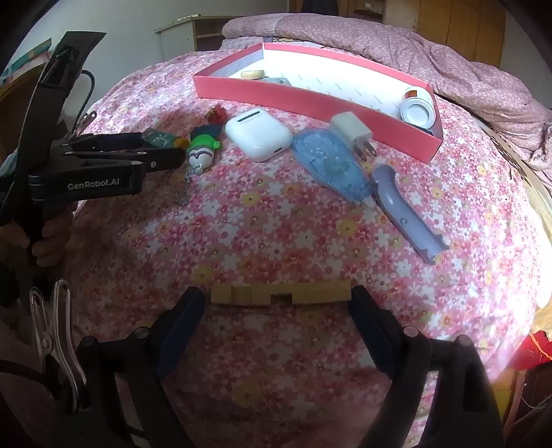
From the lens, the blue tape dispenser at (329,161) is about 146 mm away.
From where the picture was taken, the white plug at (351,132) is about 143 mm away.
The blue tape dispenser at (329,161) and the wooden clothespin at (281,289) are 97 mm apart.
The camera sees the lilac handle at (403,214) at a depth of 126 mm.
The distance from the white earbud case at (258,132) to the lilac handle at (403,214) is 122 mm.
